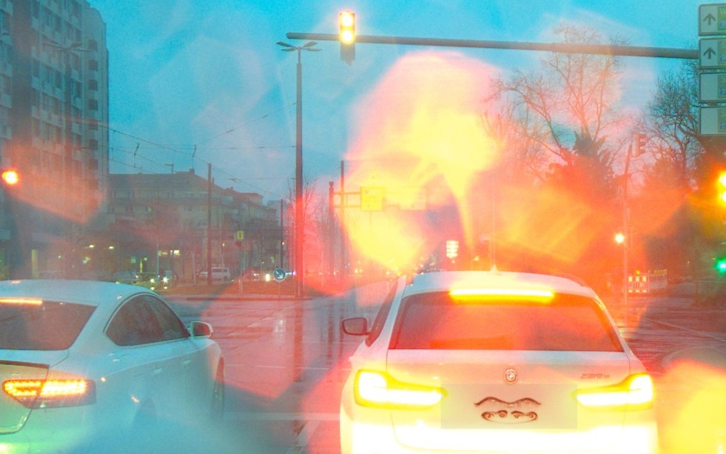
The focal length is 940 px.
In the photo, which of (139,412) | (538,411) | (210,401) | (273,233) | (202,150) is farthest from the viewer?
(202,150)

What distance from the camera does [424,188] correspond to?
227 feet

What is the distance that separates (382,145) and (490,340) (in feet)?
213

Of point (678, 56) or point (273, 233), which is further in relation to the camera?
point (273, 233)

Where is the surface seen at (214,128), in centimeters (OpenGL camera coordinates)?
(-749, 476, -4879)

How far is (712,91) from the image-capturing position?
16018mm

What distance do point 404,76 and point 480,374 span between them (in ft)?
213

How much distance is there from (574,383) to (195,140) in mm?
45222

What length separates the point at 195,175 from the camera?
160 feet

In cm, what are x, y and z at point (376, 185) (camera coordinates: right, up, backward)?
(107, 293, -6967)

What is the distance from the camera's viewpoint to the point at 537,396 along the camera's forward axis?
15.5ft

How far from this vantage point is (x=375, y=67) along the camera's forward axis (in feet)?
226

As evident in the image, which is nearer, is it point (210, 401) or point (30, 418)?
point (30, 418)

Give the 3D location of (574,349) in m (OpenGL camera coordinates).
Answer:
(1.09, -0.60, -4.77)

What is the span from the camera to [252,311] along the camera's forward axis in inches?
1755

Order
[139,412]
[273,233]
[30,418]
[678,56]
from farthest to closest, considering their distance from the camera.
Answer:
1. [273,233]
2. [678,56]
3. [139,412]
4. [30,418]

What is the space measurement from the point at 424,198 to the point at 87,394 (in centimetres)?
6437

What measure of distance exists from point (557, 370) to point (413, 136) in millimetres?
64837

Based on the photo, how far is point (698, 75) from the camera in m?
16.1

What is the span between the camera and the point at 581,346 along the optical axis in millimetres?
4784

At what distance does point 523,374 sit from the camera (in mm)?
4753

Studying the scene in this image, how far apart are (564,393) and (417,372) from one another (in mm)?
774
